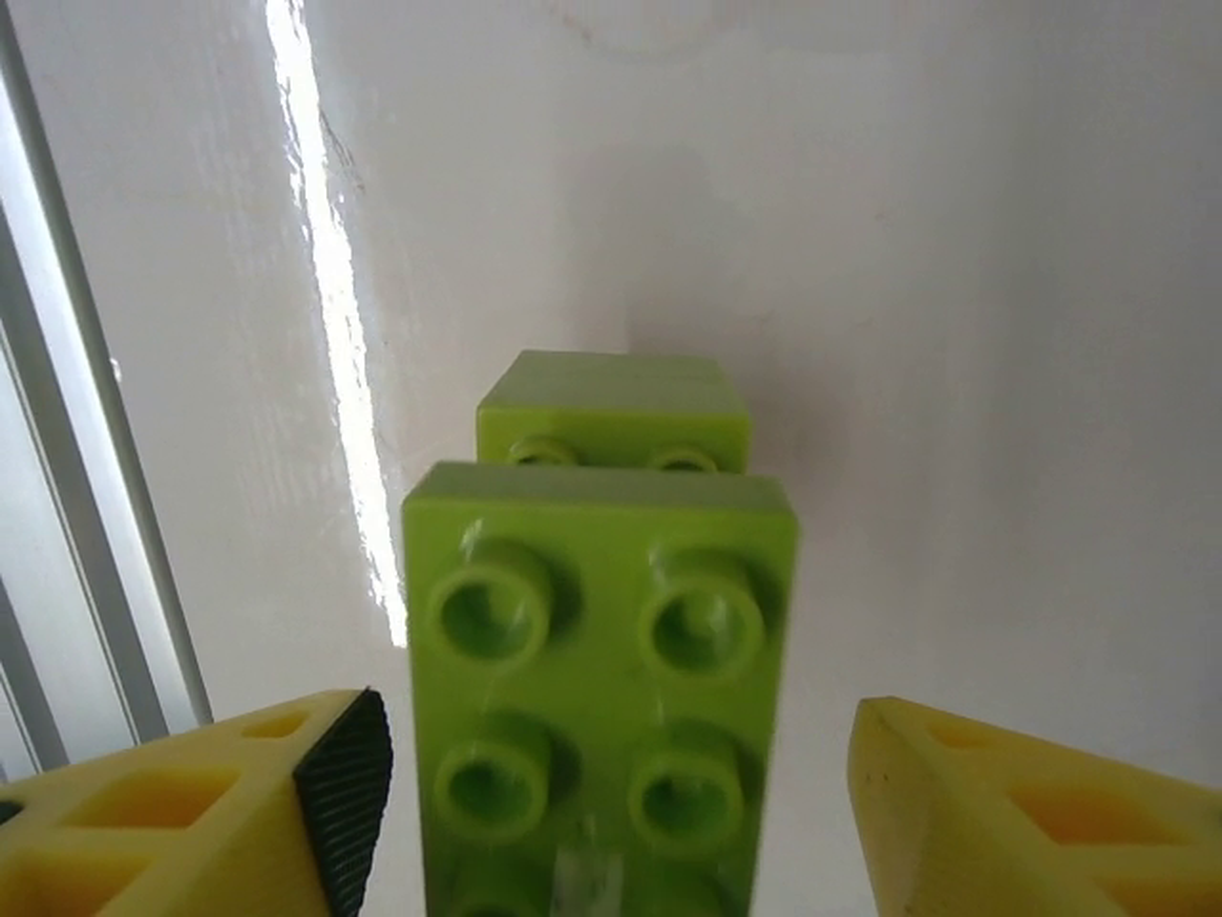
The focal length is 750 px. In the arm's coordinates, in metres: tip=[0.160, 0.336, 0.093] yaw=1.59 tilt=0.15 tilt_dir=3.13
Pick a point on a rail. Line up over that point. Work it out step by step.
Rail: pixel (77, 554)
Spot straight below the gripper: (618, 727)
Error right in the picture ≈ -0.130 m
Error up in the picture ≈ -0.017 m (as if seen from straight overhead; perspective puts the point's pixel above the landing spot)
Picture right, in the arm's axes = (cos(yaw), sin(yaw)) = (cos(1.59), sin(1.59)) = (-0.019, 1.000)
Picture up, in the arm's axes = (-sin(yaw), cos(yaw)) = (-1.000, -0.019)
Move = error right × picture right + error up × picture up = -0.130 × (-0.019, 1.000) + (-0.017) × (-1.000, -0.019) = (0.019, -0.130) m
Target = tip + move = (0.160, 0.336) + (0.019, -0.130) = (0.179, 0.206) m
Length of the move = √(0.019² + (-0.130)²) = 0.131 m
Lined up before moving (within 0.02 m)? 0.131 ≥ 0.02, so no
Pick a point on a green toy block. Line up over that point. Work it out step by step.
Green toy block: pixel (602, 652)
Spot straight below the gripper: (618, 727)
Error right in the picture ≈ -0.002 m
Error up in the picture ≈ 0.027 m
Picture right, in the arm's axes = (cos(yaw), sin(yaw)) = (cos(1.59), sin(1.59)) = (-0.019, 1.000)
Picture up, in the arm's axes = (-sin(yaw), cos(yaw)) = (-1.000, -0.019)
Move = error right × picture right + error up × picture up = -0.002 × (-0.019, 1.000) + 0.027 × (-1.000, -0.019) = (-0.027, -0.003) m
Target = tip + move = (0.160, 0.336) + (-0.027, -0.003) = (0.133, 0.333) m
Length of the move = √((-0.027)² + (-0.003)²) = 0.027 m
Lined up before moving (within 0.02 m)? 0.027 ≥ 0.02, so no
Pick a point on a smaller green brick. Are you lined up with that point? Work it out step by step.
Smaller green brick: pixel (611, 405)
Spot straight below the gripper: (618, 727)
Error right in the picture ≈ -0.001 m
Error up in the picture ≈ 0.039 m
Picture right, in the arm's axes = (cos(yaw), sin(yaw)) = (cos(1.59), sin(1.59)) = (-0.019, 1.000)
Picture up, in the arm's axes = (-sin(yaw), cos(yaw)) = (-1.000, -0.019)
Move = error right × picture right + error up × picture up = -0.001 × (-0.019, 1.000) + 0.039 × (-1.000, -0.019) = (-0.039, -0.002) m
Target = tip + move = (0.160, 0.336) + (-0.039, -0.002) = (0.121, 0.334) m
Length of the move = √((-0.039)² + (-0.002)²) = 0.039 m
Lined up (within 0.02 m)? 0.039 ≥ 0.02, so no
